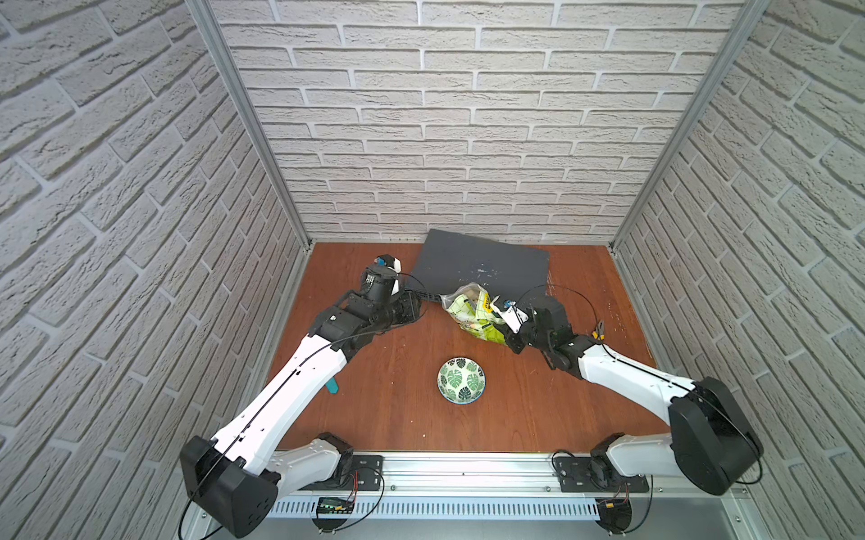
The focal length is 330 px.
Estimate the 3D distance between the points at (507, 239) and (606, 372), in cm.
76.5
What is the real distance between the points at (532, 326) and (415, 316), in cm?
28.3
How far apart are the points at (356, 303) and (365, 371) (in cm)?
43.0
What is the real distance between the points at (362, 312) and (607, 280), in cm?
90.4
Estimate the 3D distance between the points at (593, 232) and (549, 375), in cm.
61.4
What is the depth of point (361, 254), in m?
1.204
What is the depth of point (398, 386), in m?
0.884
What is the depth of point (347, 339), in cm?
49.3
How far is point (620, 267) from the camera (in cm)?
123.0
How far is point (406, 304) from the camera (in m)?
0.664
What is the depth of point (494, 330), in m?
0.876
